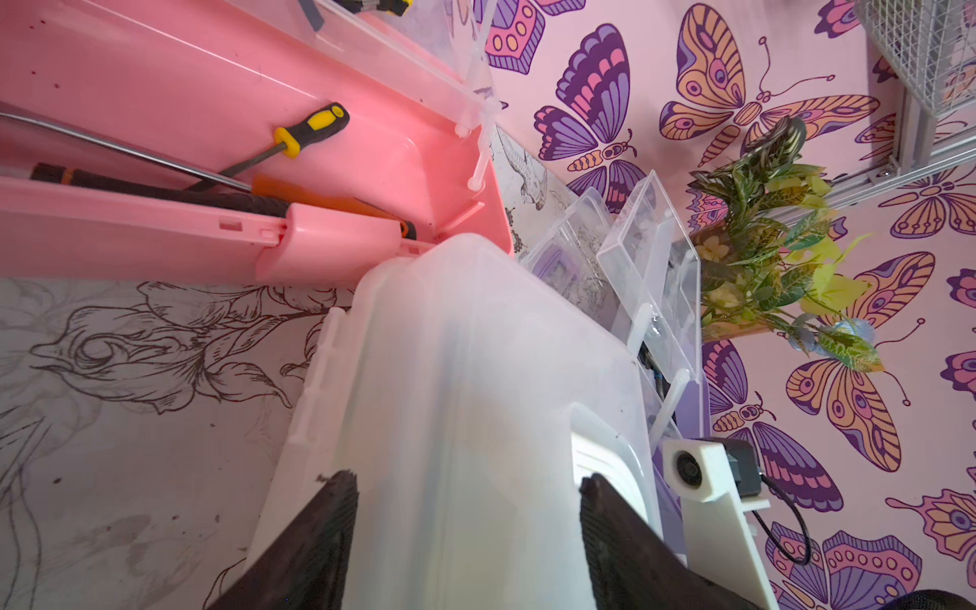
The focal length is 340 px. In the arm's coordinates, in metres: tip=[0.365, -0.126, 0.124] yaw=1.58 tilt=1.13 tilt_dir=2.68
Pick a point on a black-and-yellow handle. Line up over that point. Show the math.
Black-and-yellow handle: at (311, 123)
Spot straight below the gripper: (307, 487)
Error right in the image ≈ -0.045 m
Error up in the image ≈ 0.200 m
Image right, in the arm's axes = (cos(yaw), sin(yaw)) = (cos(1.58), sin(1.58)) = (-0.009, 1.000)
Image up, in the arm's axes = (-sin(yaw), cos(yaw)) = (-1.000, -0.009)
Move = error right × image right + error up × image up = -0.045 × (-0.009, 1.000) + 0.200 × (-1.000, -0.009) = (-0.200, -0.047) m
Target = tip + move = (0.365, -0.126) + (-0.200, -0.047) = (0.165, -0.173) m
Length of the move = √((-0.200)² + (-0.047)²) = 0.205 m
Lined up to begin with (within 0.02 m)? 0.205 ≥ 0.02, so no
